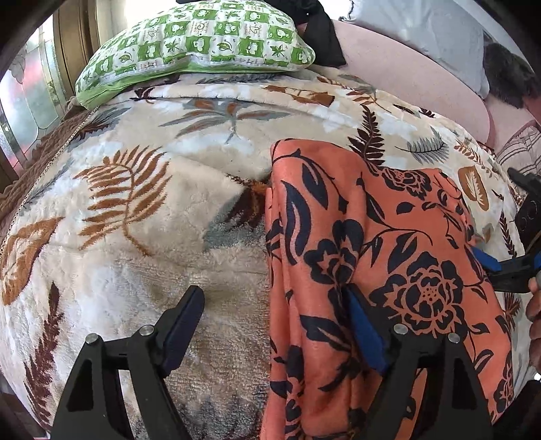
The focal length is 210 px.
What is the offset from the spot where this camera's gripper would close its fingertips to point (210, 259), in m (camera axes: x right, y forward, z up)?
(-0.039, 0.005, 0.017)

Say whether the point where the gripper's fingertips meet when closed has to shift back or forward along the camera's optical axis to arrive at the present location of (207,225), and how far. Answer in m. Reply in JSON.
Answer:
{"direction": "forward", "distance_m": 0.020}

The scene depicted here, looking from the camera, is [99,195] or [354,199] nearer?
[354,199]

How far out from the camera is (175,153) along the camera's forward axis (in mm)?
192

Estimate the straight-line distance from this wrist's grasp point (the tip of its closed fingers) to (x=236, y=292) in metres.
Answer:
0.021

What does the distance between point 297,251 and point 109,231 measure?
147 millimetres

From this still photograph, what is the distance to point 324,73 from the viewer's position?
1.196 ft

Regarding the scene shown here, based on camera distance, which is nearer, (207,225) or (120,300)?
(120,300)

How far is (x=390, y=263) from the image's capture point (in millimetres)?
104

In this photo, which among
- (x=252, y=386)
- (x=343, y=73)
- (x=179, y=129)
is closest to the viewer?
(x=252, y=386)

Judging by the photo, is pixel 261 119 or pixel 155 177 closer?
pixel 155 177

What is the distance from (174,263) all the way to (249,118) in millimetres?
211

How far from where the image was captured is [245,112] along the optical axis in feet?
0.833

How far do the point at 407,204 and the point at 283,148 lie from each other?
0.317 feet

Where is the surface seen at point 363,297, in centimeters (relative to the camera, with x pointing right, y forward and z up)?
(4.5, 8.8, -3.0)

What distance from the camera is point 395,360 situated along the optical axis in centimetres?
5.2

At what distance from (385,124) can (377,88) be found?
204mm

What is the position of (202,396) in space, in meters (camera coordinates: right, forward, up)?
(-0.039, 0.088, -0.095)

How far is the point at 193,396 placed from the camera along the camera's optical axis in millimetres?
87

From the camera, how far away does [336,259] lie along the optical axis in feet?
0.316

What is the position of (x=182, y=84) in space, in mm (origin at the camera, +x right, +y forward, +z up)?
(-160, 284, 272)

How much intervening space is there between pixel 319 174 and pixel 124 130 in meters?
0.300

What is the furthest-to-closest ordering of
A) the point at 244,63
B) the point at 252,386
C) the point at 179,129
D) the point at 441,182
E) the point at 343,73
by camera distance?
the point at 343,73 → the point at 244,63 → the point at 179,129 → the point at 441,182 → the point at 252,386

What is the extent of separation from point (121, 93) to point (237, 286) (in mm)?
451

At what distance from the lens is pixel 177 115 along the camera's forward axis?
0.244 meters

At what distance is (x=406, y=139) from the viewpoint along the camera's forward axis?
0.934 feet

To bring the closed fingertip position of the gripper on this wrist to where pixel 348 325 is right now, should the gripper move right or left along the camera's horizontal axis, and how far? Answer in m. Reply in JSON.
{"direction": "right", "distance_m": 0.036}
